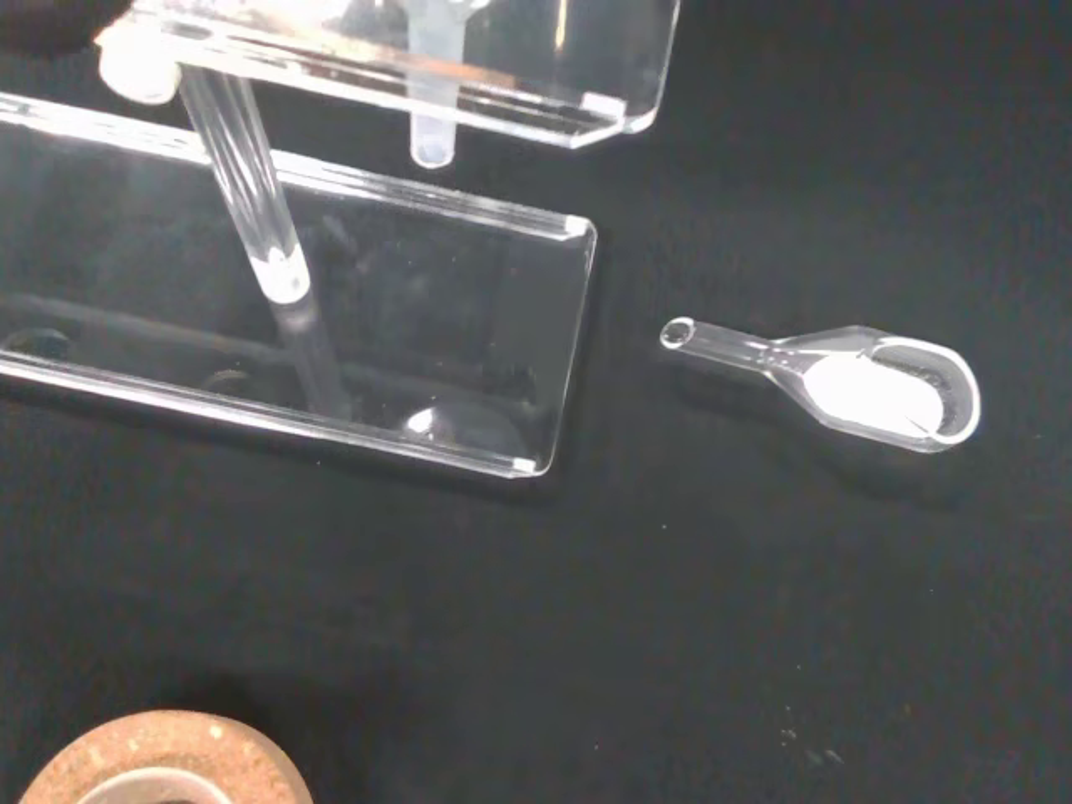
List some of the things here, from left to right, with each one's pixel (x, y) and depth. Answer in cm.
- clear glass weighing funnel: [424, 322]; 34.4 cm
- clear glass weighing funnel: [563, 72]; 16.7 cm
- clear glass weighing funnel: [913, 394]; 34.3 cm

